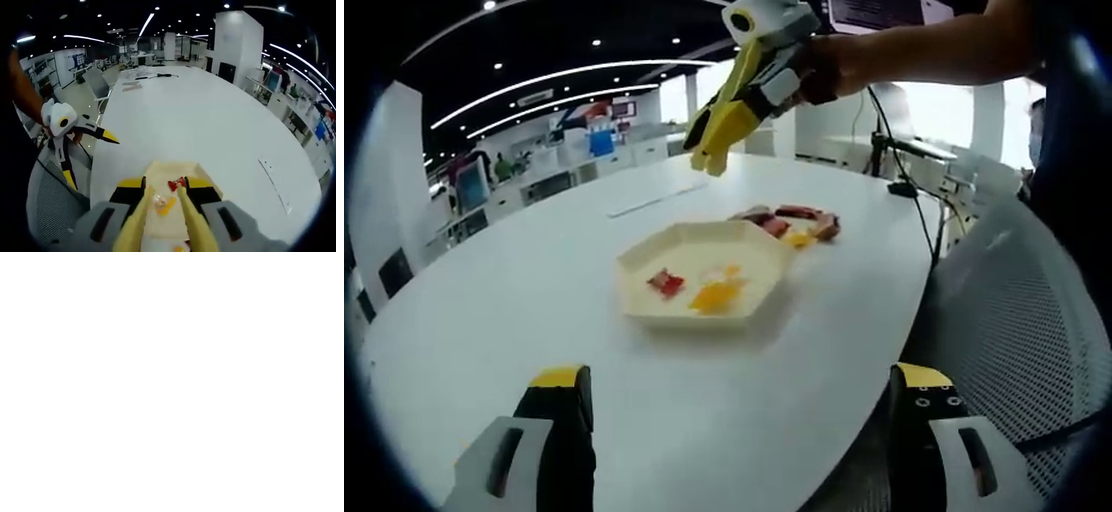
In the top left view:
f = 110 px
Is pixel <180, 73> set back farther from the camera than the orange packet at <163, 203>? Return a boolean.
true
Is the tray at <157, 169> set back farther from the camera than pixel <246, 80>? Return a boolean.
false
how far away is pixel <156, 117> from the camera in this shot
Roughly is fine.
~48 cm
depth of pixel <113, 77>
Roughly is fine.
~386 cm
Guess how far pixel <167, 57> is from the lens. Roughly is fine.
~528 cm
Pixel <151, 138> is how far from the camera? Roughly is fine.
~39 cm
